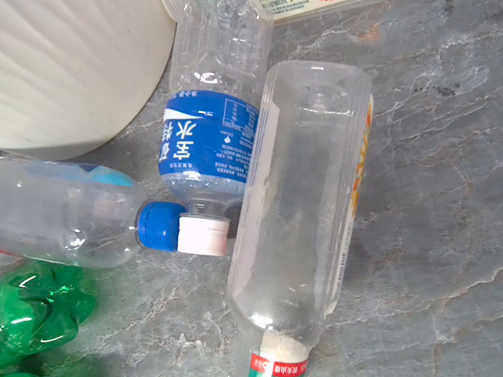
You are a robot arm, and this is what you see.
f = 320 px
Question: Would a 4 cm slot accommodate the blue cap near [159, 216] widthwise?
Answer: yes

Question: Distance of the blue cap near [159, 216] from the lens?
Answer: around 19.8 cm

Question: How far does the long bottle near [305, 177] lie from the point of view of this shot?
Answer: around 16.1 cm

